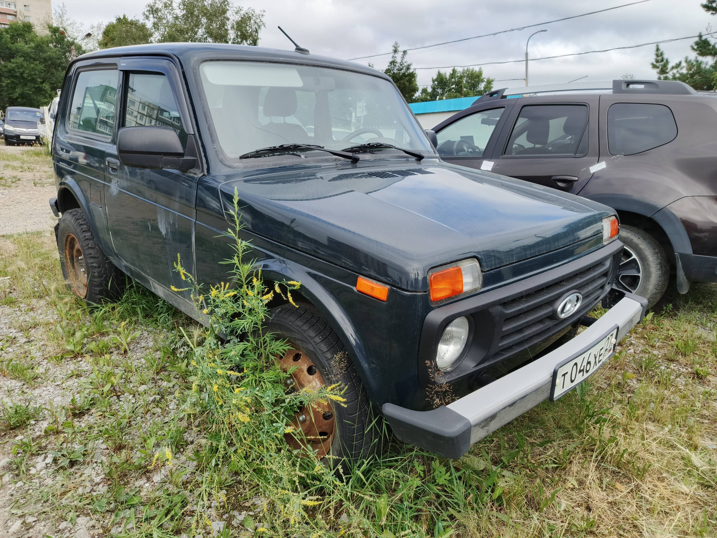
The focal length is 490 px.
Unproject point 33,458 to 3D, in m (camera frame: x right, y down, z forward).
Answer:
(-1.56, 0.91, 2.36)

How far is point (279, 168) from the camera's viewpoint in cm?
251

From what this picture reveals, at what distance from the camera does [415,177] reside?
2596 millimetres

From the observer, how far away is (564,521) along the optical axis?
2041mm

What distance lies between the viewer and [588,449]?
8.11ft

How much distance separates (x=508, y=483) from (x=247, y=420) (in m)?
1.17

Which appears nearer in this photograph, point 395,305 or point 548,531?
point 395,305

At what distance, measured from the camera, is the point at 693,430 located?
2.58 meters

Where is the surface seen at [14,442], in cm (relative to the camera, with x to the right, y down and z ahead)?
(-173, 87, 248)

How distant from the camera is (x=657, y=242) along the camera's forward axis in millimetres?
3926

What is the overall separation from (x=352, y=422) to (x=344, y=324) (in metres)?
0.41

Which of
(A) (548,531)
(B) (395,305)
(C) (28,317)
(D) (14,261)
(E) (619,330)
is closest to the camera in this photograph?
(B) (395,305)

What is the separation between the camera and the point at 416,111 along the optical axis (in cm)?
3134

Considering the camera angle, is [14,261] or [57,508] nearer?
[57,508]

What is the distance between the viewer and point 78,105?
3939 mm

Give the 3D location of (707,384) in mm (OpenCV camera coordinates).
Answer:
(2243, 743, 3172)

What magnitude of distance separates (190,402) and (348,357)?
0.78 meters

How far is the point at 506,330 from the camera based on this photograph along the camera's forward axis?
189 cm

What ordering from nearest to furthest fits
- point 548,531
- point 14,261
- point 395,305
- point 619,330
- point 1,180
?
point 395,305 → point 548,531 → point 619,330 → point 14,261 → point 1,180

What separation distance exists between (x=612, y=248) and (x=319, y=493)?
186 centimetres

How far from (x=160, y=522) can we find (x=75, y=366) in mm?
1696

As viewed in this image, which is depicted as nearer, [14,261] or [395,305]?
[395,305]

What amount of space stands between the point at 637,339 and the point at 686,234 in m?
0.85
